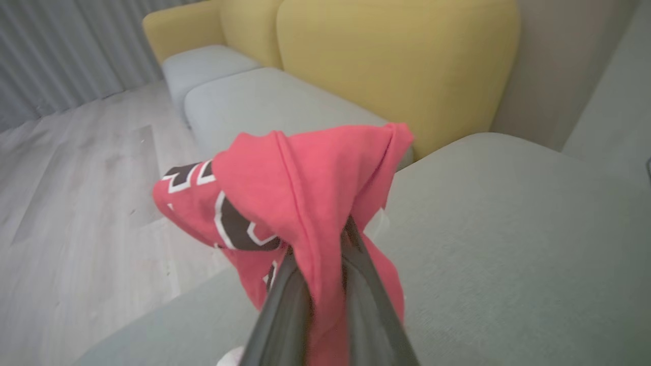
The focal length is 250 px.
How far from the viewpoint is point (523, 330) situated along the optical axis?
0.305m

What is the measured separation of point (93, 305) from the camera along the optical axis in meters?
0.819

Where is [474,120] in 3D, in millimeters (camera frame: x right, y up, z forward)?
(463, 227, 760)

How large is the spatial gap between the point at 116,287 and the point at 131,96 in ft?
8.518

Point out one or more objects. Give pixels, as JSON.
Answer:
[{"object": "red garment", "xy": [305, 187]}]

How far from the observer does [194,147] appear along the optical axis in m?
1.570

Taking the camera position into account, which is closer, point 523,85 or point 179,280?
point 523,85

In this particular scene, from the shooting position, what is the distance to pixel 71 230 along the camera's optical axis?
111.3cm

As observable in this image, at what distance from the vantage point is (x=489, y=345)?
29.8 centimetres

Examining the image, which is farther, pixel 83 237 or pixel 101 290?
pixel 83 237

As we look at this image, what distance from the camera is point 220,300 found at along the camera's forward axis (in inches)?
15.65

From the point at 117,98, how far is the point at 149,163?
183.2cm

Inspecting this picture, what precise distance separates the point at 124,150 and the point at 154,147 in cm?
22.6

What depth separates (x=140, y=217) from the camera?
44.59 inches

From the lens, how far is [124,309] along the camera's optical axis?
802mm

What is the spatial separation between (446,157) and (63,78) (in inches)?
148.06

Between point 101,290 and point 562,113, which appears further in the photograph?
point 101,290

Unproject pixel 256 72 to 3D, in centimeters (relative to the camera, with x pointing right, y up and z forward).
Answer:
(-38.1, 67.3, 136.5)
